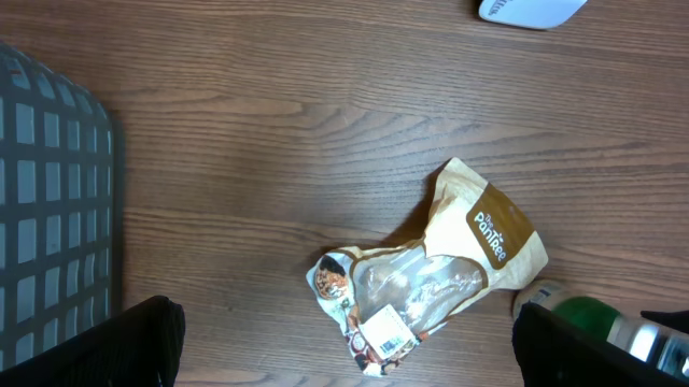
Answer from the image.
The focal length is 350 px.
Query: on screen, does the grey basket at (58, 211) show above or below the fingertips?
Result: The grey basket at (58, 211) appears above the fingertips in the picture.
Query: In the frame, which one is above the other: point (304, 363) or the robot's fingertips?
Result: The robot's fingertips appear above point (304, 363) in the frame.
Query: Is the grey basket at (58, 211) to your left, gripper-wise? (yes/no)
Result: Yes
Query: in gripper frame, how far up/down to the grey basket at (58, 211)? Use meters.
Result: For the arm to point straight at the grey basket at (58, 211), its up/down shift in the tool frame is 0.042m down.
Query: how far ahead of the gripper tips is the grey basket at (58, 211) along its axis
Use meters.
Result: Along where the gripper points, the separation between its tips and the grey basket at (58, 211) is 0.136m.
